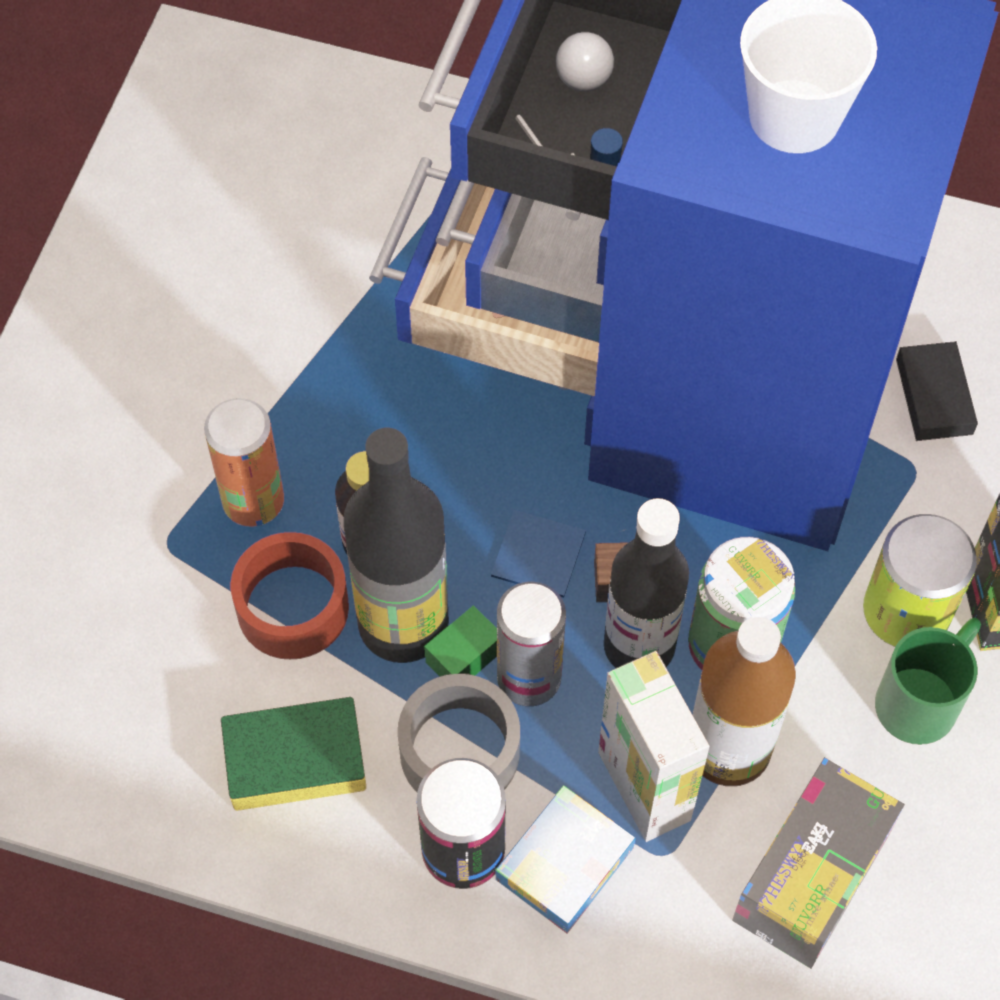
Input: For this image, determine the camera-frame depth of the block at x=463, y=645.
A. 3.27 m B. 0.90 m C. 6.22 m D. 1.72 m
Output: D
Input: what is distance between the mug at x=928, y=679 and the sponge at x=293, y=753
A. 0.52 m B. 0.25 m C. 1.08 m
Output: A
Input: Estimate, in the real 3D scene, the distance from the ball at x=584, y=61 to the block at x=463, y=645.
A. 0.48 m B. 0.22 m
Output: A
